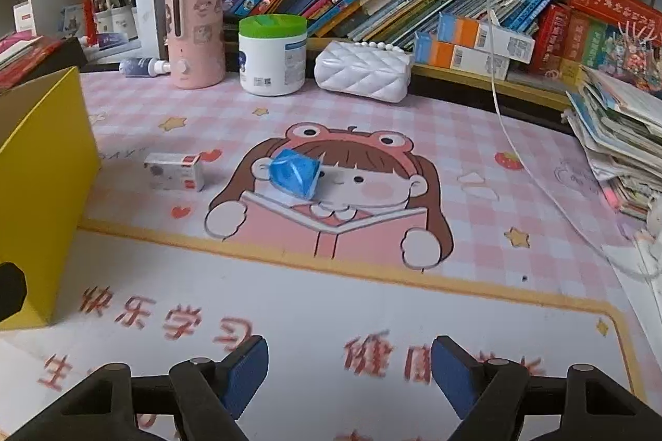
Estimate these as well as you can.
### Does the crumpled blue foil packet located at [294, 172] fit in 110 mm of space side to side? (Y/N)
Y

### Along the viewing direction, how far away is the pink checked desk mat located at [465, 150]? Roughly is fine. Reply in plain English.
Estimated at 427 mm.

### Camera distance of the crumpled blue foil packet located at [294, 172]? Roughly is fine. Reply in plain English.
Its depth is about 331 mm.

